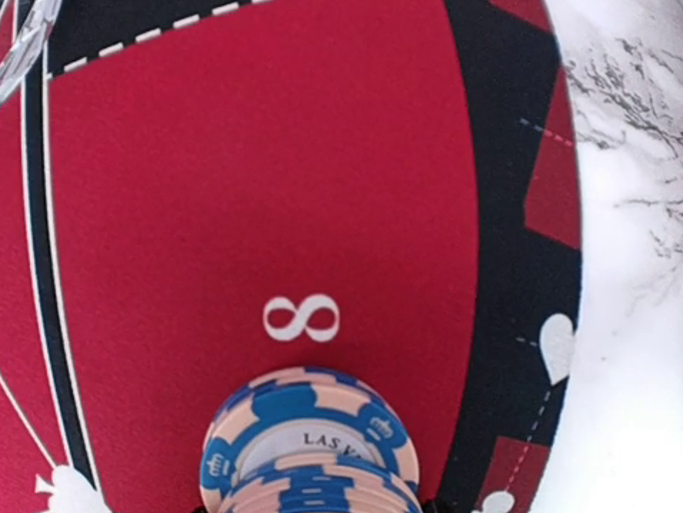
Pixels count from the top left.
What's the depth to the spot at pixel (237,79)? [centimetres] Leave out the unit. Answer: 8.4
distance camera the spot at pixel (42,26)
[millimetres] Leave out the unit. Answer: 77
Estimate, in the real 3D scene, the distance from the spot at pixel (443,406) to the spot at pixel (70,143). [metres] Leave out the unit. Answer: 0.089
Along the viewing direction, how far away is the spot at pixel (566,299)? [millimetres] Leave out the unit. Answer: 96
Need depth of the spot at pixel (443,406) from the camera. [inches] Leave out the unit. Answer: 3.7
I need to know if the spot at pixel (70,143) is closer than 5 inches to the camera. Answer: Yep.
